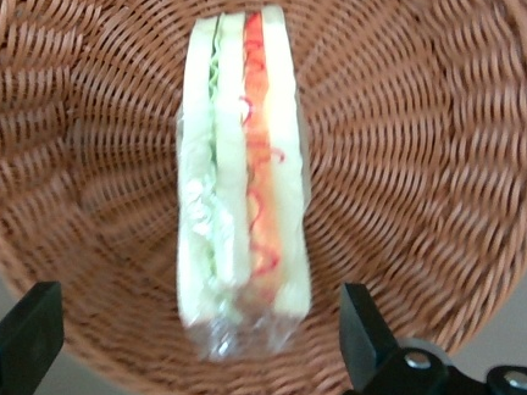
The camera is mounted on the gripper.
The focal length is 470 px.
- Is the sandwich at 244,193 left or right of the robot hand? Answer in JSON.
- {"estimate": "right"}
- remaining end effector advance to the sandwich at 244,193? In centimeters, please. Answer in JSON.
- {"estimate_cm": 2.2}
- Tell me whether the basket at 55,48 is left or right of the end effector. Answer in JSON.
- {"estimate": "left"}
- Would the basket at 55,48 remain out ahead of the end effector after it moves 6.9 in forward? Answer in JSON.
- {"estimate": false}
